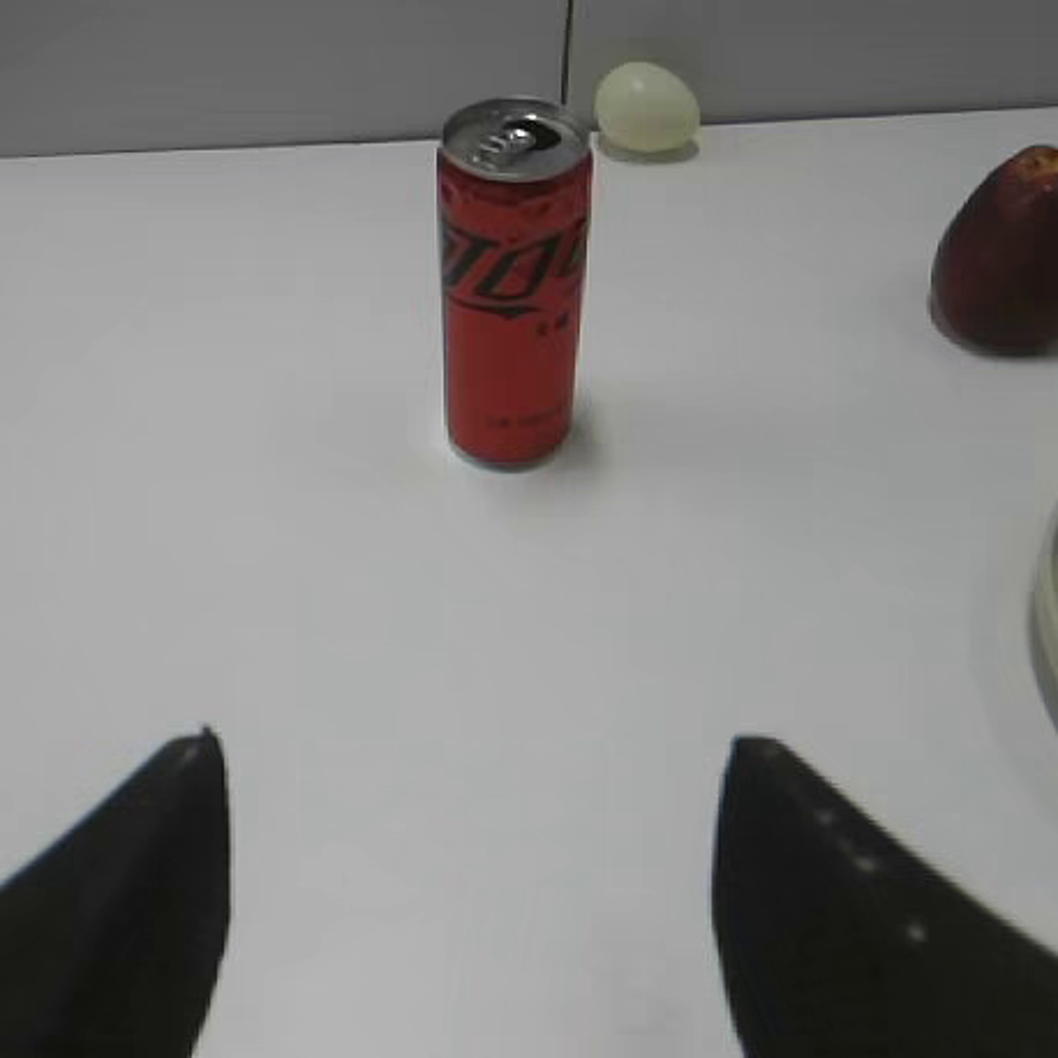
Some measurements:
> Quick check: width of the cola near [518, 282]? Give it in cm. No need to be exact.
5 cm
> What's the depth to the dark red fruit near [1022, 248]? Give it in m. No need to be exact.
0.48 m
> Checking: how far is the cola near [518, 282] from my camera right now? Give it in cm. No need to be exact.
40 cm
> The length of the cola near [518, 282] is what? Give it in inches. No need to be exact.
6 in
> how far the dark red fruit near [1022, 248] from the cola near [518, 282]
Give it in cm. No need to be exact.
24 cm
